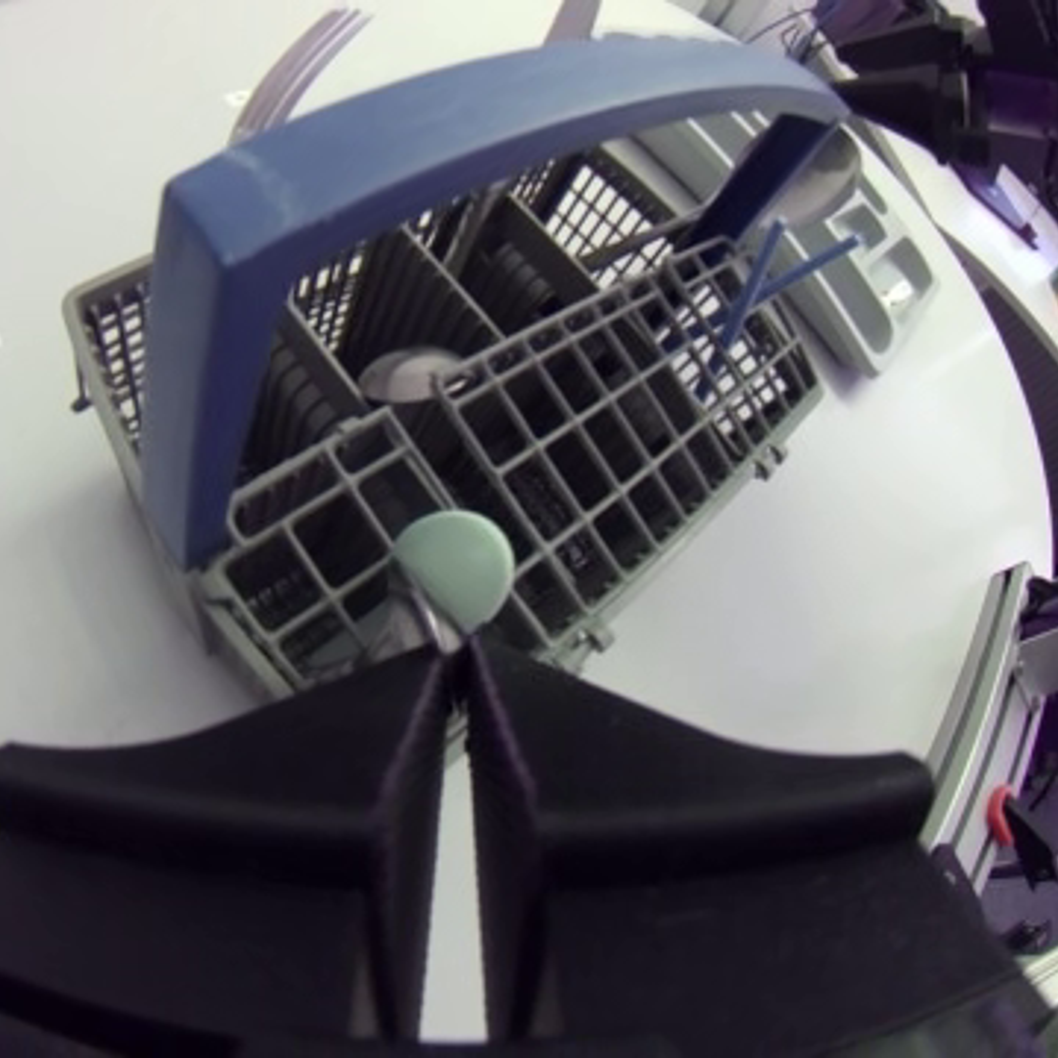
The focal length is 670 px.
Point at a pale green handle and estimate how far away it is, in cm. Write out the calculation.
Position in the image: (459, 559)
Opposite edges: (427, 595), (495, 526)
Apparent size = √((495 − 427)² + (595 − 526)²) = 97 px
Actual size ≈ 1.7 cm
Distance = focal length × actual size ÷ apparent size = 670 × 1.7 ÷ 97 = 11.7 cm
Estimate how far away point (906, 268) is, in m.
0.562
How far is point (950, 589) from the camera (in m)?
0.395
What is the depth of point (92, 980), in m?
0.027
